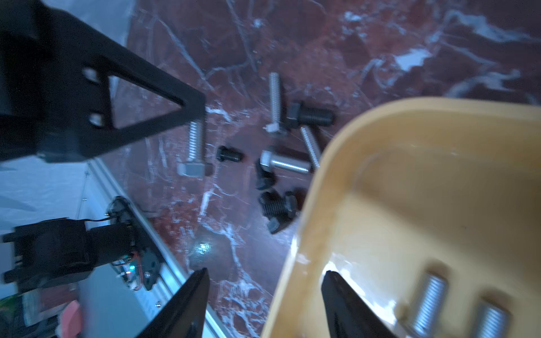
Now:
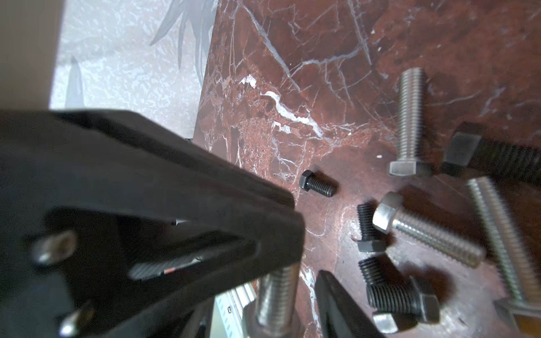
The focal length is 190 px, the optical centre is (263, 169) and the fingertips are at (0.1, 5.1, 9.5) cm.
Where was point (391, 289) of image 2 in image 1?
[274, 202]
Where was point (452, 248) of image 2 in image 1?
[299, 167]
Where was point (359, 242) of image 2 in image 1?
[257, 184]
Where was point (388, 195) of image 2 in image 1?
[268, 147]
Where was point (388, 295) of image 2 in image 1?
[273, 205]
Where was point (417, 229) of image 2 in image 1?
[283, 163]
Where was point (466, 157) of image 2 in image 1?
[295, 114]
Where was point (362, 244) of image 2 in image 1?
[259, 183]
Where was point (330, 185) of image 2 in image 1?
[238, 153]
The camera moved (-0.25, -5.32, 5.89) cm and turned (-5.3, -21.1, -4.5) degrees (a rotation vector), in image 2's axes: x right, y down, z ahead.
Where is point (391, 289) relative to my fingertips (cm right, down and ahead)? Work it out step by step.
Same point in image 1: (274, 202)
Lens distortion: small
Without the rotation = (274, 202) rotated by (5.3, 21.1, 4.5) degrees = (346, 190)
Disparity in y = 190 - 289 = -99 px
Pixels from centre = 190 - 169 = 21 px
Depth = (focal length * move down - pixels from centre * move ahead) / disparity = (190 * (-5.32) - 21 * 5.89) / (-99) = (-1010.8 - 123.69) / (-99) = -1134.49 / (-99) = 11.5 cm
Right of the camera ≈ 7.8 cm
Down from the camera ≈ 6.8 cm
From the fingertips = (right, down, depth) - fingertips = (7.8, 6.8, 11.5) - (0.1, 5.1, 9.5) = (7.7, 1.7, 2.0) cm
Between the fingers? no
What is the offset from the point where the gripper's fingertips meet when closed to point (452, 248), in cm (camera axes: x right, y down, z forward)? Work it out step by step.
Same point in image 1: (299, 167)
Lens distortion: small
Without the rotation = (299, 167) rotated by (5.3, 21.1, 4.5) degrees = (382, 154)
Disparity in y = 154 - 248 = -94 px
Pixels from centre = 154 - 169 = -15 px
Depth = (focal length * move down - pixels from centre * move ahead) / disparity = (190 * (-5.32) - (-15) * 5.89) / (-94) = (-1010.8 - (-88.35)) / (-94) = -922.45 / (-94) = 9.8 cm
Right of the camera ≈ 9.8 cm
Down from the camera ≈ 3.8 cm
From the fingertips = (right, down, depth) - fingertips = (9.8, 3.8, 9.8) - (0.1, 5.1, 9.5) = (9.7, -1.3, 0.3) cm
Between the fingers? no
